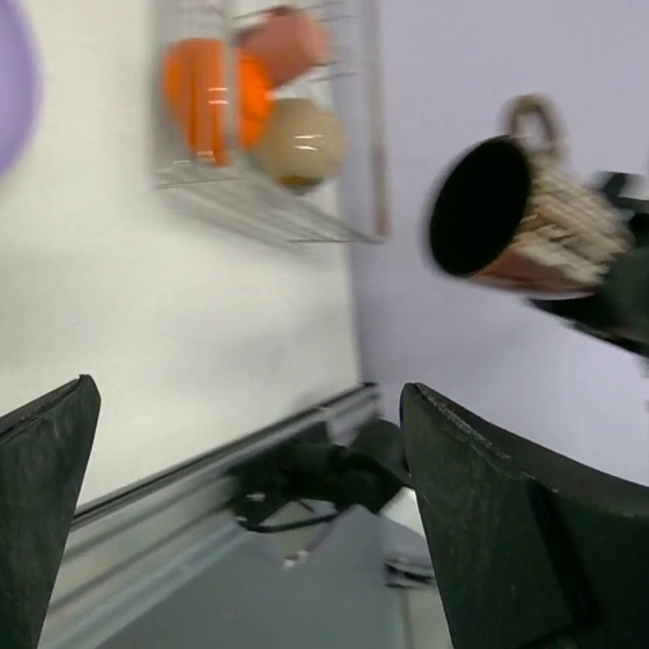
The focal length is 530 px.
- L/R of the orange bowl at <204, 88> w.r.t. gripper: Left
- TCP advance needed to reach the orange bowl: 14 in
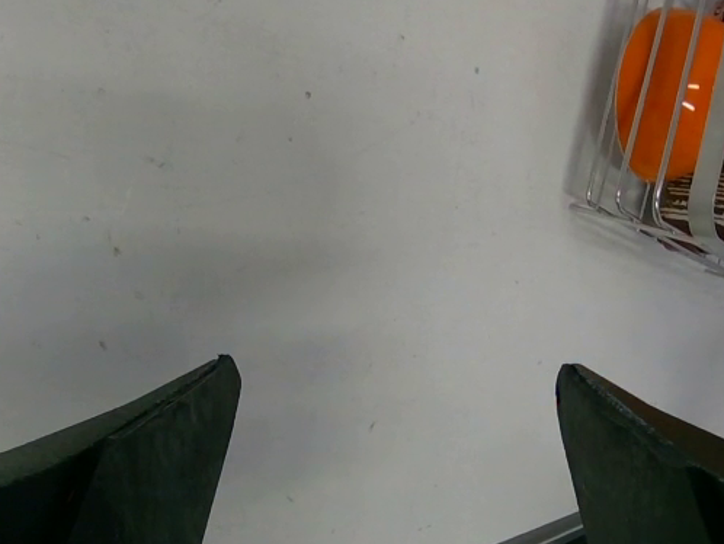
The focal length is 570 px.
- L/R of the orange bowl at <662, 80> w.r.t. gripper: Right
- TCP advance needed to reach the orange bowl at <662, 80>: 10 in
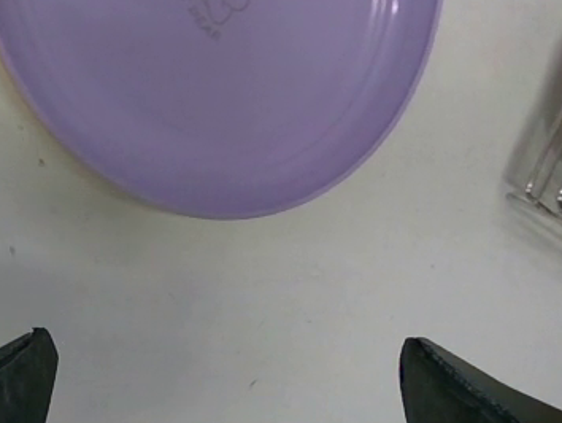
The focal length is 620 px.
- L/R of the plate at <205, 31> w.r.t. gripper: Left
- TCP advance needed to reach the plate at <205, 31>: 7 in
